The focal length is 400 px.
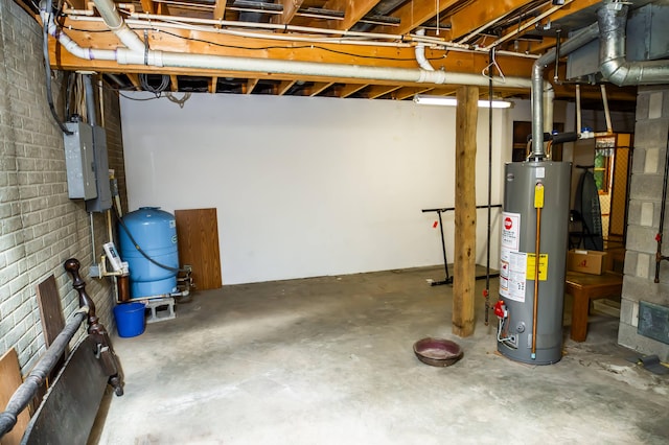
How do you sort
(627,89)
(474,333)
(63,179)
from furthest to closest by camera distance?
(627,89), (474,333), (63,179)

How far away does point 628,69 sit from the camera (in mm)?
2354

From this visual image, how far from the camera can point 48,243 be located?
7.96ft

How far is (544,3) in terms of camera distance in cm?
250

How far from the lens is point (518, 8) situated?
2570mm

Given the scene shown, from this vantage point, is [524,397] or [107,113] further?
[107,113]

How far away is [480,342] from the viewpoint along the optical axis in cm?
342

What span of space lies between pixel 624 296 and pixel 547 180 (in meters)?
1.35

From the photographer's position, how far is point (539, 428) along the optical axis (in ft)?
7.44

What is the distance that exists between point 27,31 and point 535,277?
12.0 ft

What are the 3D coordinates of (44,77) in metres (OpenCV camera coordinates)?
(-1.86, -0.93, 2.55)

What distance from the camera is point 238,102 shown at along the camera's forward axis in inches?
200

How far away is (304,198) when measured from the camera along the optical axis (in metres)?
5.46

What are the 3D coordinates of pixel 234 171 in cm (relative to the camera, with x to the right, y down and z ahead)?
(-129, -66, 515)

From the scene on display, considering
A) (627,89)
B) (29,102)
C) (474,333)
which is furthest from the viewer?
(627,89)

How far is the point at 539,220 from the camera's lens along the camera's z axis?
2.84 m

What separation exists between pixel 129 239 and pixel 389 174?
350 centimetres

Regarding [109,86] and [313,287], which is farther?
[313,287]

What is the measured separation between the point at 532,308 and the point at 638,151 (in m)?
1.54

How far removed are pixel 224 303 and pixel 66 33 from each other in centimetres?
297

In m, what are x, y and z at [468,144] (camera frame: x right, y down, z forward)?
(1.10, -0.64, 3.27)

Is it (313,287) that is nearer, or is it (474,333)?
(474,333)

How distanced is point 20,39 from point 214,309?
2940 millimetres
